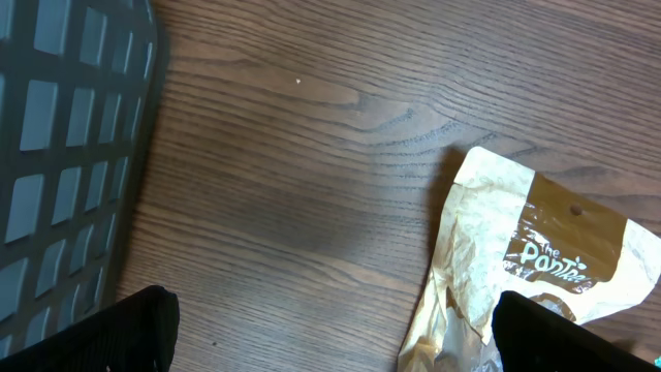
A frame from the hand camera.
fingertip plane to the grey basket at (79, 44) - 7.4 cm
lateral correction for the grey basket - 10.1 cm to the left
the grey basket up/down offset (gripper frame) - 6.5 cm up
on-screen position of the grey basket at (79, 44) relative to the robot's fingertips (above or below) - above
